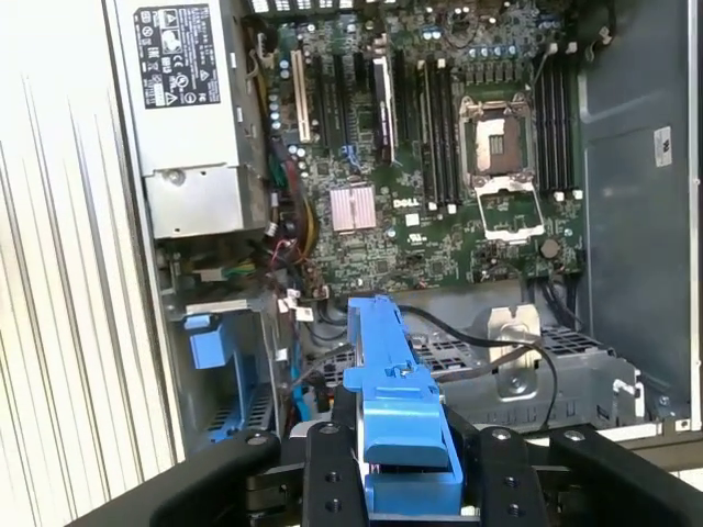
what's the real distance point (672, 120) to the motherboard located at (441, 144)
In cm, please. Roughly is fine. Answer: The distance from point (672, 120) to the motherboard located at (441, 144) is 20 cm.
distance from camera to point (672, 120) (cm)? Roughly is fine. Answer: Judging by eye, point (672, 120) is 34 cm from the camera.
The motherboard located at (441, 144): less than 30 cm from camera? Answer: No.
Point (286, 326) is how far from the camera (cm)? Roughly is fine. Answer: In this image, the depth of point (286, 326) is roughly 40 cm.
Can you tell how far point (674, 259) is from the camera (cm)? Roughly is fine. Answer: Judging by eye, point (674, 259) is 34 cm from the camera.
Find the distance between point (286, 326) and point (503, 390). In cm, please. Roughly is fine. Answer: The straight-line distance between point (286, 326) and point (503, 390) is 21 cm.
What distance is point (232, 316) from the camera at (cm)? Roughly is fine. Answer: In this image, the depth of point (232, 316) is roughly 36 cm.
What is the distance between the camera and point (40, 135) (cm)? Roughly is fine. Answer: The z-distance from the camera to point (40, 135) is 47 cm.
